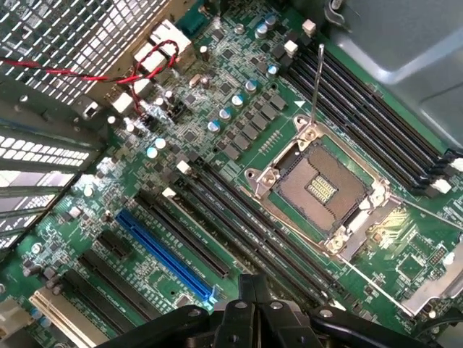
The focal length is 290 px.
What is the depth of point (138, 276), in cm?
21.7
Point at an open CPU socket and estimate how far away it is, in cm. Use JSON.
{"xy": [317, 184], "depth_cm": 21.7}
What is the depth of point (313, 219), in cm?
21.5
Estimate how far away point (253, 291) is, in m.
0.124
